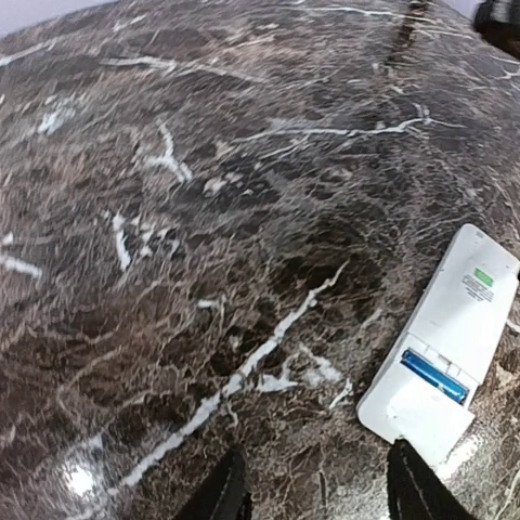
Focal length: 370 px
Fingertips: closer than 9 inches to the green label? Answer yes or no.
Yes.

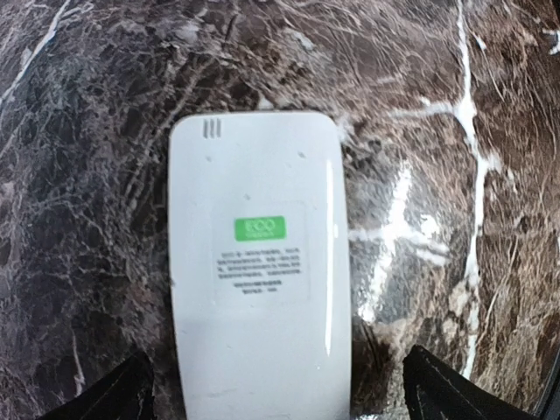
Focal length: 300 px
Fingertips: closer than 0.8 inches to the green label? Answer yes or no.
No.

